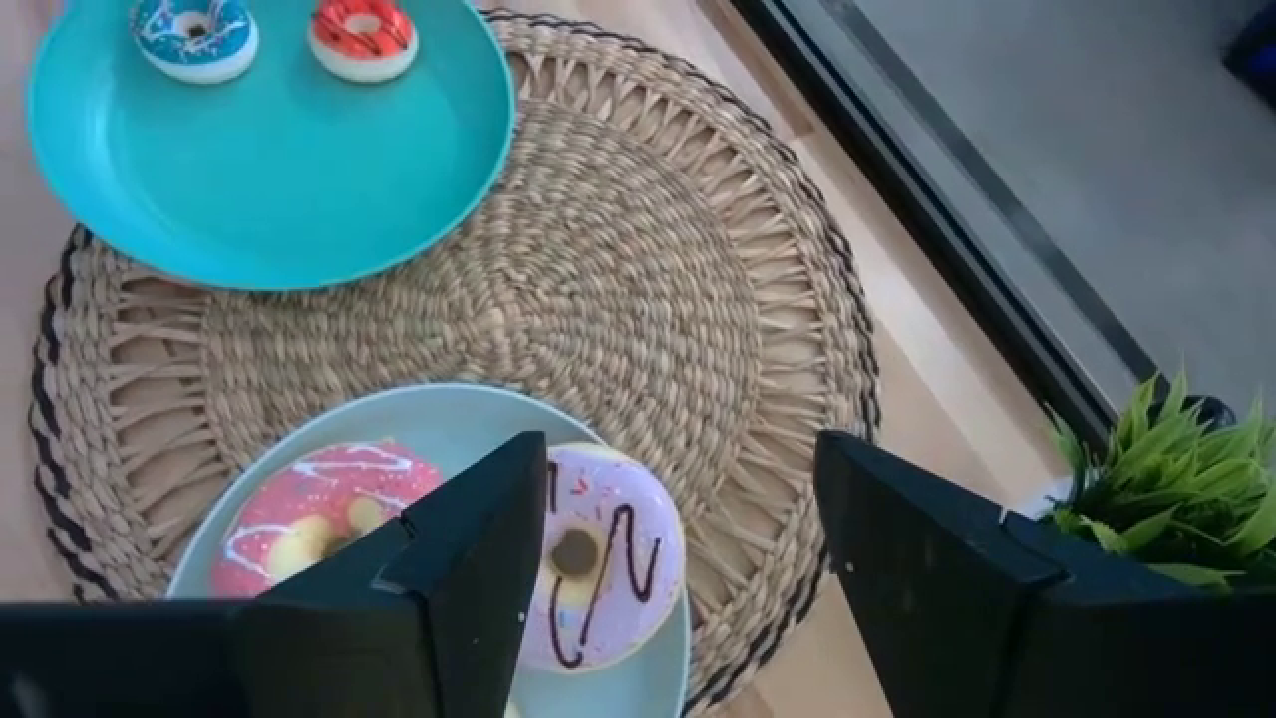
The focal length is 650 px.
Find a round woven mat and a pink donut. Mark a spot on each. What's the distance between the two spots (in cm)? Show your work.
Round woven mat: pixel (597, 300), depth: about 31.4 cm
Pink donut: pixel (319, 523), depth: about 22.7 cm
Gap across the image: about 12.6 cm
Depth gap = 31.4 - 22.7 = 8.7 cm
Straight-line distance = sqrt(gap across the image^2 + depth gap^2) = sqrt(12.6^2 + 8.7^2) = 15.3 cm
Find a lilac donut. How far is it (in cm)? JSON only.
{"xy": [597, 555], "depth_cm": 23.3}
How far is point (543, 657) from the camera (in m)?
0.225
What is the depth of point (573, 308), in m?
0.310
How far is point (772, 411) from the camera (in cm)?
31.3
